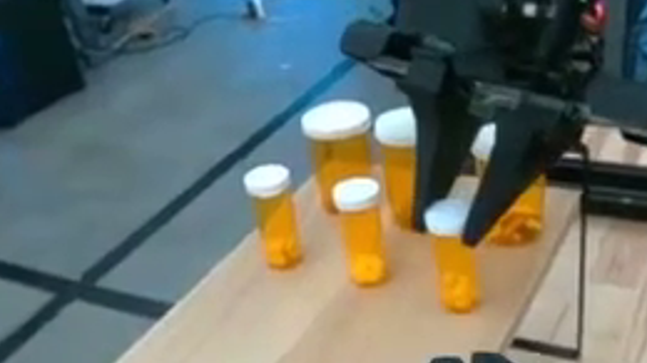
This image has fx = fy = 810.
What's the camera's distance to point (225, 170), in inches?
112.2 inches
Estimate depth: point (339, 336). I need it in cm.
44.1 centimeters
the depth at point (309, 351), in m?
0.434 meters
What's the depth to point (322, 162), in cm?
54.5 centimeters
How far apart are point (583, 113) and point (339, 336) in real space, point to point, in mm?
176 millimeters
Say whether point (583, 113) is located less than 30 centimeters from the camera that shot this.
no
